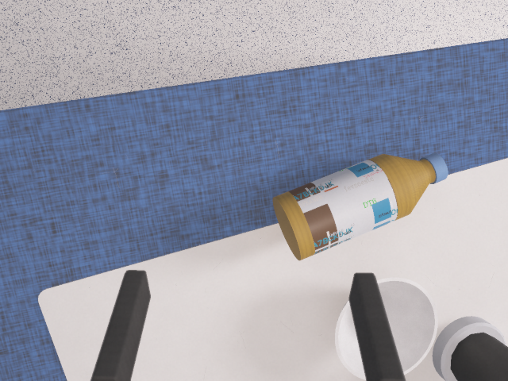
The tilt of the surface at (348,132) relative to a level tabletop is 0°.
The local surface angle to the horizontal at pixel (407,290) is 57°.
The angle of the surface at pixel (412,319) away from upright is 35°.
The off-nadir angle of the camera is 15°.
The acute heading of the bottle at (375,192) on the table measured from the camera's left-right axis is 20°.
